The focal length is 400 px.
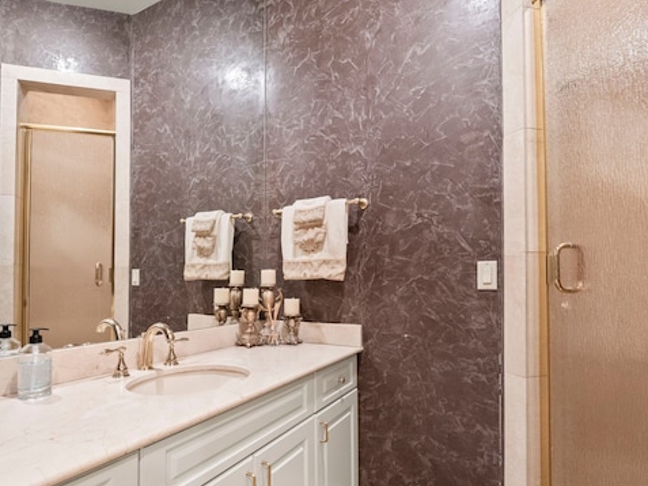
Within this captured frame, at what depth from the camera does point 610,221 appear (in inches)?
52.9

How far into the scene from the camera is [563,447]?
1442 mm

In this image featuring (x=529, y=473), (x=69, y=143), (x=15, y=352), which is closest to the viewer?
(x=15, y=352)

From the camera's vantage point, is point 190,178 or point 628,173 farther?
point 190,178

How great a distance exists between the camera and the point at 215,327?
69.3 inches

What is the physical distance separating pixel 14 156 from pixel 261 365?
971mm

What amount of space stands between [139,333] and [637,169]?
5.49ft

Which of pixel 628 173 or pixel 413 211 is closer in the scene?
pixel 628 173

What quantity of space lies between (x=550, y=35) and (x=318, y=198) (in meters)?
1.06

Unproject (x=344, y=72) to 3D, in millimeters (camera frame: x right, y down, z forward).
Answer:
(88, -807, 2001)

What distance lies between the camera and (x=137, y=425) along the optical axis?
782mm

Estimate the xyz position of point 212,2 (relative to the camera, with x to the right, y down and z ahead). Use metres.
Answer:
(-0.51, -1.09, 1.88)

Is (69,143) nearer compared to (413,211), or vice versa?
(69,143)

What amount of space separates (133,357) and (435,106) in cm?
155

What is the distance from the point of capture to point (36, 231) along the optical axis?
42.1 inches

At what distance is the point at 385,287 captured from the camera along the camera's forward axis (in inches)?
71.3

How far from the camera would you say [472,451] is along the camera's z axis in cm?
158

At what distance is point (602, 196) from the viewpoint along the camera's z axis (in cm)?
138

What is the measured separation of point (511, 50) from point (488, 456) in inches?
61.7

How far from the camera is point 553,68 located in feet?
5.22

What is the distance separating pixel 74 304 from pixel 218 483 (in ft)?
2.28

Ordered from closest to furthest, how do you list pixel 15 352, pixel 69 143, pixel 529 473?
1. pixel 15 352
2. pixel 69 143
3. pixel 529 473

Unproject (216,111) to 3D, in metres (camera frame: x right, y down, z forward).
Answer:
(-0.51, -0.60, 1.89)
